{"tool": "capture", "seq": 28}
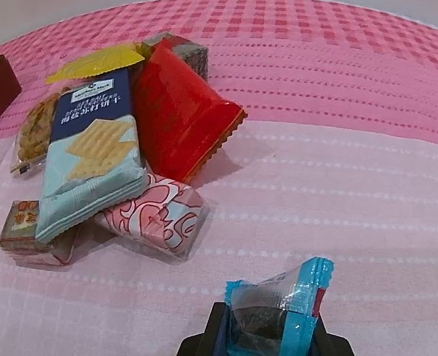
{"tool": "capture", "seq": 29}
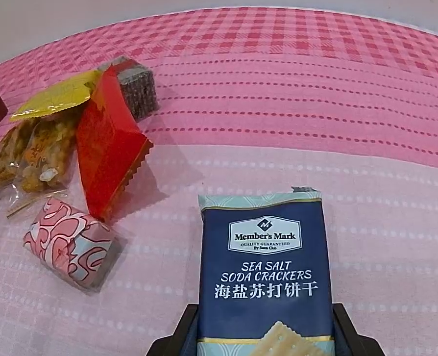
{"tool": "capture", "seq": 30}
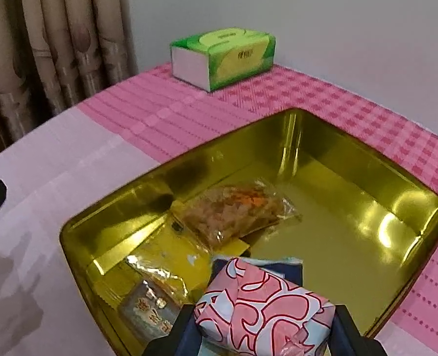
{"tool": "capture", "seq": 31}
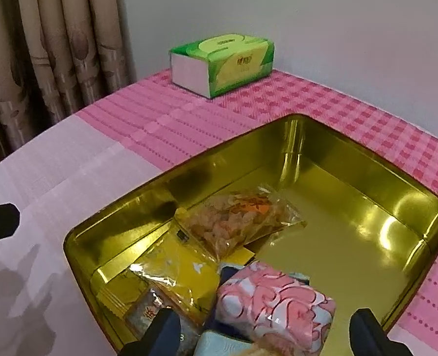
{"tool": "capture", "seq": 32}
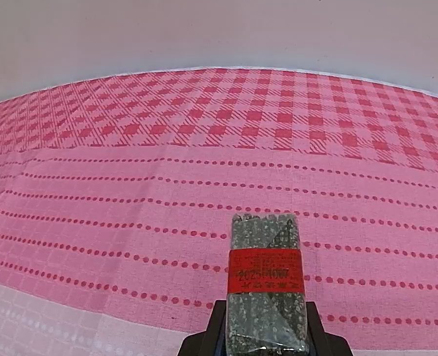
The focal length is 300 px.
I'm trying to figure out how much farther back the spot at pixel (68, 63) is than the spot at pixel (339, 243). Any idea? 23.8 centimeters.
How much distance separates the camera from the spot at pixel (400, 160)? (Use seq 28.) 17.3 centimeters.
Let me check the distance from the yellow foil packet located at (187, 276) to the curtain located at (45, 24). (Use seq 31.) 78.0 centimeters.
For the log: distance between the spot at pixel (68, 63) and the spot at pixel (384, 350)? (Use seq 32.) 47.5 centimeters.
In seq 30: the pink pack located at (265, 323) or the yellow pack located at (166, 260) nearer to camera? The pink pack.
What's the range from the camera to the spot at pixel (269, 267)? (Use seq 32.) 10.0 centimeters.
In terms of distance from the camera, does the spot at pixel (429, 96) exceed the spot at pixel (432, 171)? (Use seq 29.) Yes.
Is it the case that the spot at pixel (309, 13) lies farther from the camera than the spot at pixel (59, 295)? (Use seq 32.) Yes.
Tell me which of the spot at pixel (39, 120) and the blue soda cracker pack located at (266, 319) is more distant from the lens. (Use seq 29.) The spot at pixel (39, 120).
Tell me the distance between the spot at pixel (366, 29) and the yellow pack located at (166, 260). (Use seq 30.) 39.4 centimeters.
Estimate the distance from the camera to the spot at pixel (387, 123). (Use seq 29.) 19.0 centimeters.
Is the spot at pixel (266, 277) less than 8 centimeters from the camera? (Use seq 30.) No.
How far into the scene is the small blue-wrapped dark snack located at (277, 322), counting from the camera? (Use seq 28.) 9.0 centimeters.
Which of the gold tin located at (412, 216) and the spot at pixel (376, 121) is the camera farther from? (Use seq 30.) The spot at pixel (376, 121).
